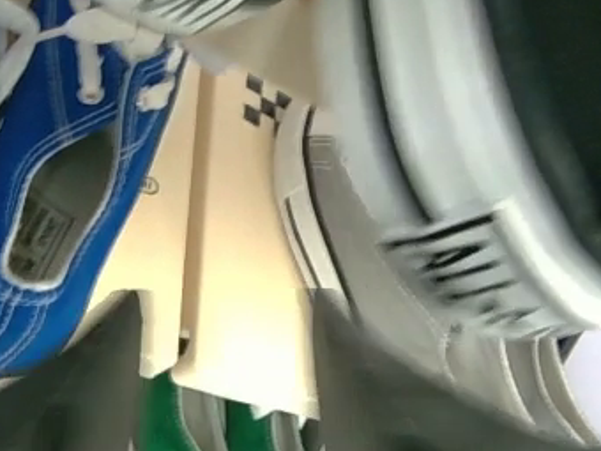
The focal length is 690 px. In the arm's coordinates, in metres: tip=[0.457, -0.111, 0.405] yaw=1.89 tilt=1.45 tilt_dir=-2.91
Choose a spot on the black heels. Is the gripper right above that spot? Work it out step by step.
Black heels: at (600, 59)
Going straight down, the gripper lands at: (223, 307)
Gap right in the image ≈ -0.007 m (measured in the arm's xy plane; from this camera angle, the point appears right of the landing spot)
Gap up in the image ≈ -0.003 m
Image right, in the arm's axes = (cos(yaw), sin(yaw)) = (cos(1.89), sin(1.89)) = (-0.314, 0.949)
Image up, in the arm's axes = (-sin(yaw), cos(yaw)) = (-0.949, -0.314)
Move = gap right × image right + gap up × image up = -0.007 × (-0.314, 0.949) + (-0.003) × (-0.949, -0.314) = (0.005, -0.006) m
Goal = tip + move = (0.457, -0.111) + (0.005, -0.006) = (0.462, -0.117) m
Distance to move = √(0.005² + (-0.006)²) = 0.008 m
Lined up (within 0.02 m)? 0.008 < 0.02, so yes
